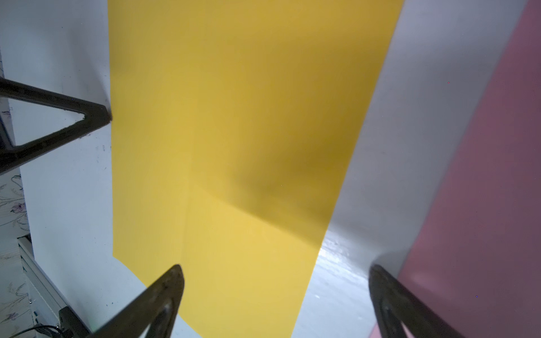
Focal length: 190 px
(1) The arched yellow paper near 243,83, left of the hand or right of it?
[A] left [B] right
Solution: [A] left
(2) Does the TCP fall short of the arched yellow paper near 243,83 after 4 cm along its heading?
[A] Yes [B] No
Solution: [A] Yes
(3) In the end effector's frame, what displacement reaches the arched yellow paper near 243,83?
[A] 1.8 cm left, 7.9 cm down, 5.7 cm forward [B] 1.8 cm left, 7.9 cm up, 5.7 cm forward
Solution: [B] 1.8 cm left, 7.9 cm up, 5.7 cm forward
